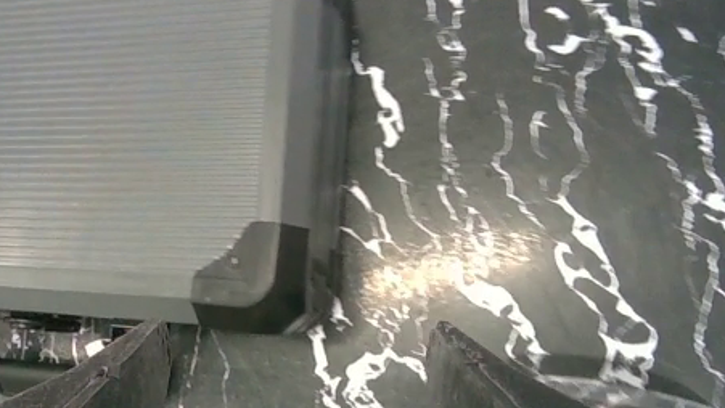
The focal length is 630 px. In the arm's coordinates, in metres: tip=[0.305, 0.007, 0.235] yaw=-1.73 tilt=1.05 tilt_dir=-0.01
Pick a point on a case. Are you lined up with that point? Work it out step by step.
Case: at (84, 124)
Where the gripper would land, going straight down: (395, 347)
Error right in the image: about -0.142 m
Error up in the image: about 0.110 m
Image right, in the arm's axes = (cos(yaw), sin(yaw)) = (cos(-1.73), sin(-1.73)) = (-0.159, -0.987)
Image up, in the arm's axes = (-sin(yaw), cos(yaw)) = (0.987, -0.159)
Move = error right * image right + error up * image up = -0.142 * (-0.159, -0.987) + 0.110 * (0.987, -0.159) = (0.131, 0.123) m
Target = tip + move = (0.305, 0.007) + (0.131, 0.123) = (0.436, 0.130) m
Distance to move = sqrt(0.131^2 + 0.123^2) = 0.180 m
Lined up (within 0.02 m)? 0.180 >= 0.02, so no
